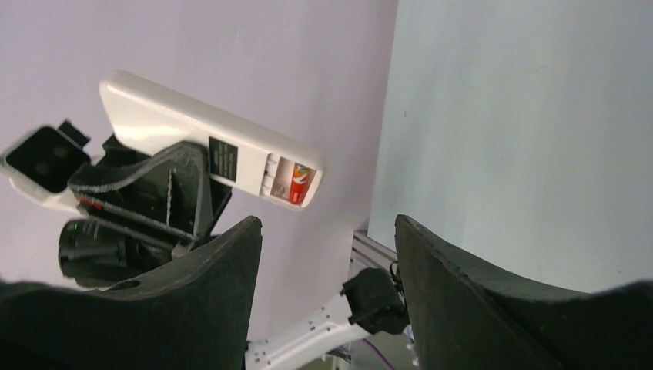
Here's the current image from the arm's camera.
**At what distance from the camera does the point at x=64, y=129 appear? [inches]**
10.3 in

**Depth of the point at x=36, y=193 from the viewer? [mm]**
246 mm

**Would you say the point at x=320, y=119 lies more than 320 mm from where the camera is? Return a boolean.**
True

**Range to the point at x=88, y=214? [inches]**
9.6 in

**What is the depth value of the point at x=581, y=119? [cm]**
35.4 cm

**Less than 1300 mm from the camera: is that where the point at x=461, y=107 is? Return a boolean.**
True

